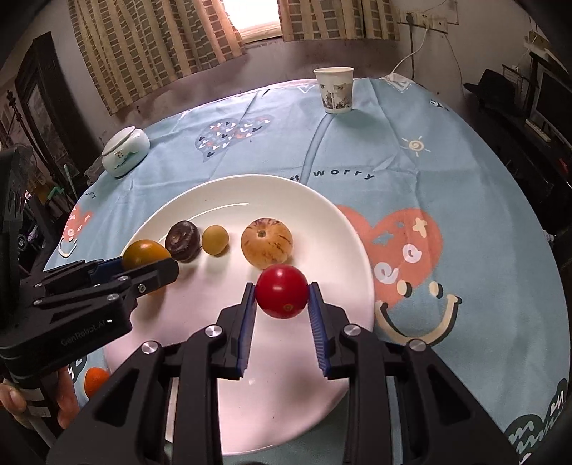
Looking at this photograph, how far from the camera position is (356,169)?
0.800 feet

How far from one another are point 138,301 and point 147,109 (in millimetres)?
1264

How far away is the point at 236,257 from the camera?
20.2 cm

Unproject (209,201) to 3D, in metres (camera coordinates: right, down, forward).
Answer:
(-0.082, -0.036, 0.234)

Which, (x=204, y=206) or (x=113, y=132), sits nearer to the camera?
(x=204, y=206)

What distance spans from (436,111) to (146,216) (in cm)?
51.8

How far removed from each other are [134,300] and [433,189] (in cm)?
27.9

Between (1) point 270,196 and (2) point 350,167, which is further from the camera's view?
(2) point 350,167

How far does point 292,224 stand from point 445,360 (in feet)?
0.586

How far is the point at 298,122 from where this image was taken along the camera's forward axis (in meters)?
0.343

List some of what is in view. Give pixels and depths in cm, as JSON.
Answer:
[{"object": "smaller tomato", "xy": [282, 292], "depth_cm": 10.8}]

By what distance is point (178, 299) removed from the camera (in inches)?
7.39

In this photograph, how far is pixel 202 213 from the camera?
23.4 centimetres

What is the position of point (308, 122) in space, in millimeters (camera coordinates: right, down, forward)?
(44, -190, 338)

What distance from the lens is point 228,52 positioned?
26.77 inches

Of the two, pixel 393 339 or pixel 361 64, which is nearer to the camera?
pixel 393 339

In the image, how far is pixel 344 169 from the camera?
24.9cm

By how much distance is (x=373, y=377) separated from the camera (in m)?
0.053
